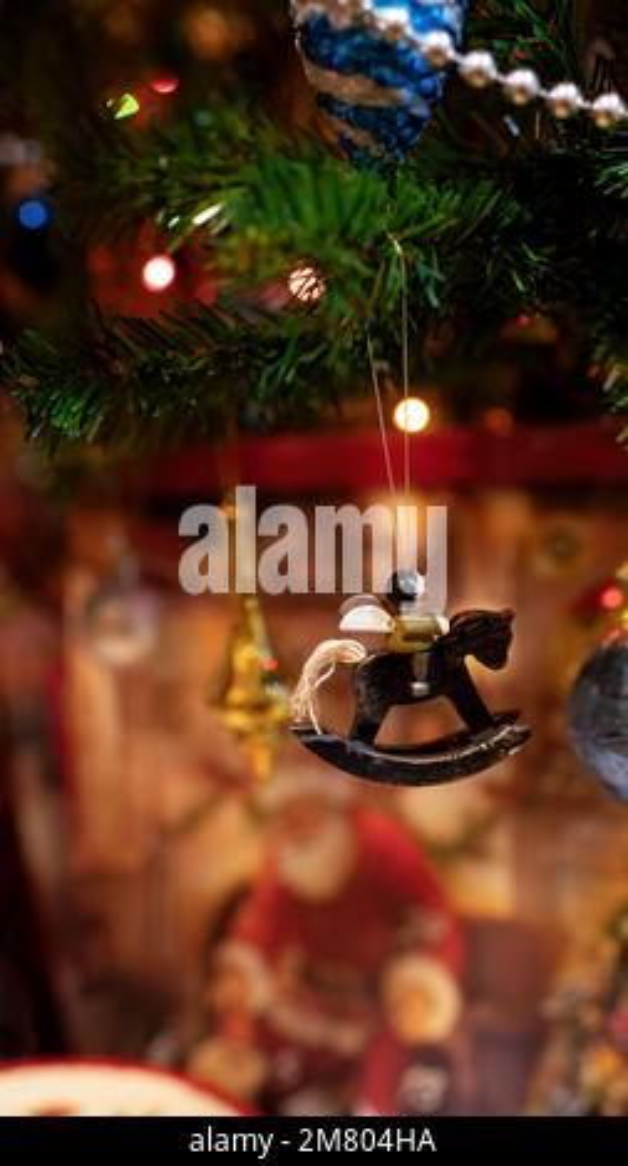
the point at (428, 993) distance from the golden ornament with tassel at pixel (251, 690): 11.4 in
the hanging string at pixel (405, 356) distance to camera: 22.3 in
farther from lens, the golden ornament with tassel at pixel (251, 690) or the horse tail made of thread: the golden ornament with tassel
the wooden rocking horse ornament at pixel (410, 683) z distance from camera: 22.3 in
depth at the rocking horse rocker base: 22.0 in
the point at (428, 993) depth value: 38.1 in
